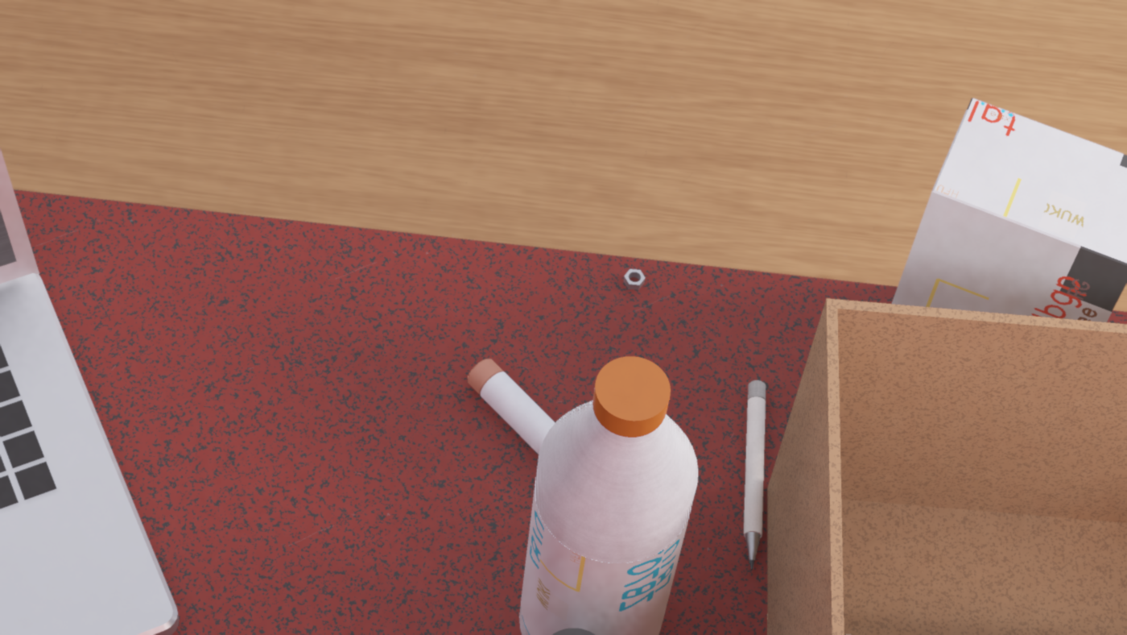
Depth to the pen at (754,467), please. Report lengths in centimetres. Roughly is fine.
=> 105
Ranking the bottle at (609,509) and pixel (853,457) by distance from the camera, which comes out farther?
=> pixel (853,457)
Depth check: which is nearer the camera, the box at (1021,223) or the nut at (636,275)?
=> box
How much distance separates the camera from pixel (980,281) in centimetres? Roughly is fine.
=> 100
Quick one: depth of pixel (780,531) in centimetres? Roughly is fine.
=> 100
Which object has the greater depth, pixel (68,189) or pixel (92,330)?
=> pixel (68,189)
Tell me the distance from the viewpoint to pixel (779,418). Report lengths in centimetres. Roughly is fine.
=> 108
